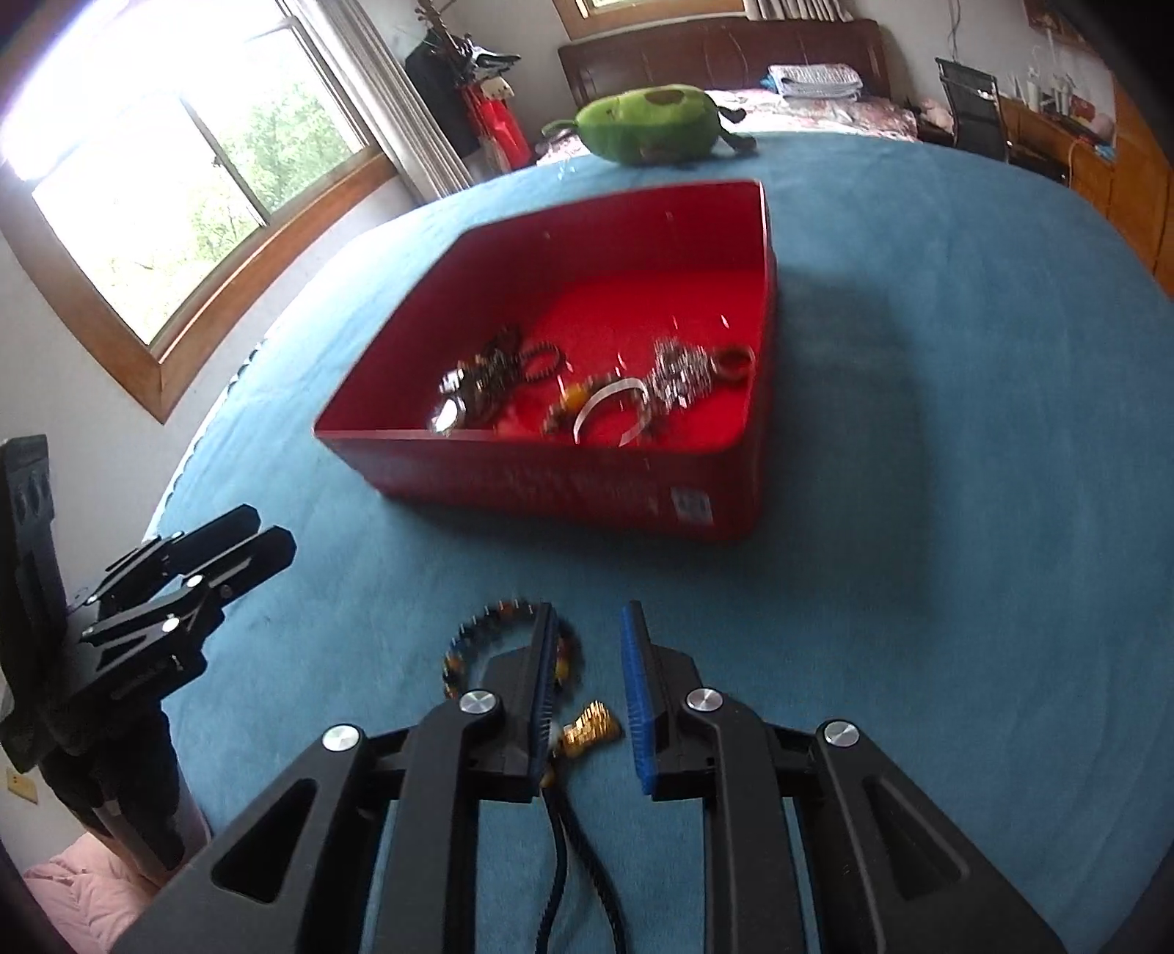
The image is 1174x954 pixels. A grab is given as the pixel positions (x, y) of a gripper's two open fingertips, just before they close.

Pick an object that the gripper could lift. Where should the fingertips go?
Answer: [[715, 354], [820, 366]]

